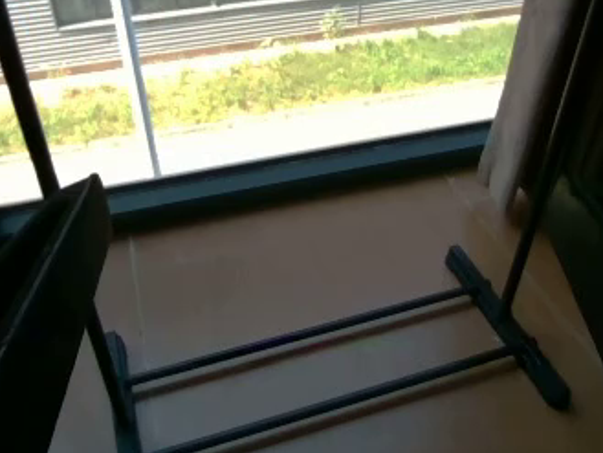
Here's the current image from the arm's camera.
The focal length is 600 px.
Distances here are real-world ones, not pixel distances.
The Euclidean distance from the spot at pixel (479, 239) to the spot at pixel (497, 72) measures 0.46 meters.
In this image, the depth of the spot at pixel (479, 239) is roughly 1.56 meters.
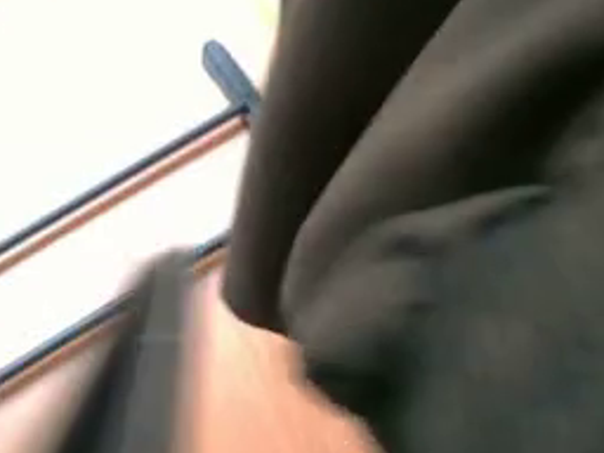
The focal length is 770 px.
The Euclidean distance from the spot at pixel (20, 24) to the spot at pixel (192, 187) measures 0.38 meters.
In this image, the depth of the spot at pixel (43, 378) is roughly 1.05 meters.
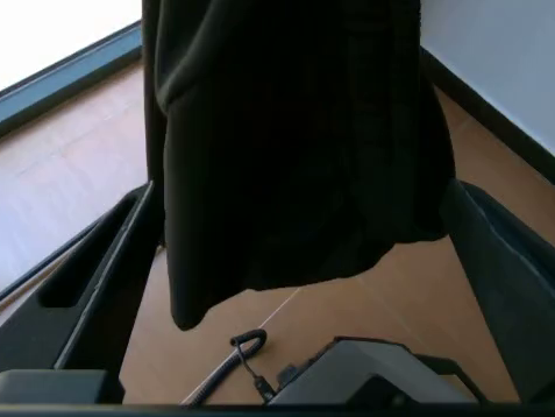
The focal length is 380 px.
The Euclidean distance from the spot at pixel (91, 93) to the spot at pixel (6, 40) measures 0.26 meters.
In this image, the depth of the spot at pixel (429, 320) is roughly 1.19 meters.
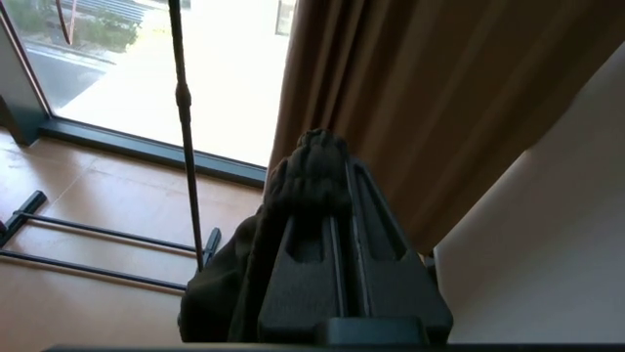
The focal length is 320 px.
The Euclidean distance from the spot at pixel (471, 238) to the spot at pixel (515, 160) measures 0.34 meters.
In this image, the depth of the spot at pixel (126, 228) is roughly 1.30 meters.
